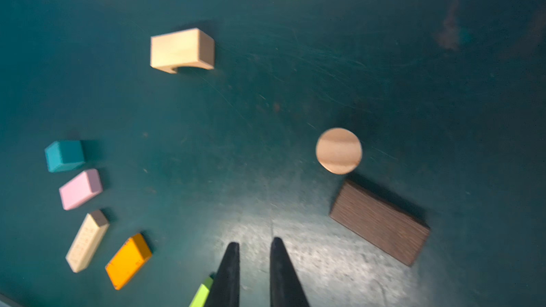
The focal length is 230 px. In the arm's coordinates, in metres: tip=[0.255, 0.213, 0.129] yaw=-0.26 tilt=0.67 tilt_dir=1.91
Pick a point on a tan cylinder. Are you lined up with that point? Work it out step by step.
Tan cylinder: at (338, 150)
Spot straight below the gripper: (300, 192)
Gap right in the picture ≈ 0.033 m
Gap up in the picture ≈ 0.036 m
Picture right, in the arm's axes = (cos(yaw), sin(yaw)) = (cos(-0.26), sin(-0.26)) = (0.966, -0.257)
Picture up, in the arm's axes = (-sin(yaw), cos(yaw)) = (0.257, 0.966)
Move = gap right · picture right + gap up · picture up = 0.033 · (0.966, -0.257) + 0.036 · (0.257, 0.966) = (0.041, 0.026) m
New position = tip + move = (0.255, 0.213) + (0.041, 0.026) = (0.296, 0.239) m
Length of the move = √(0.041² + 0.026²) = 0.049 m
Lined up (within 0.02 m)? 0.049 ≥ 0.02, so no
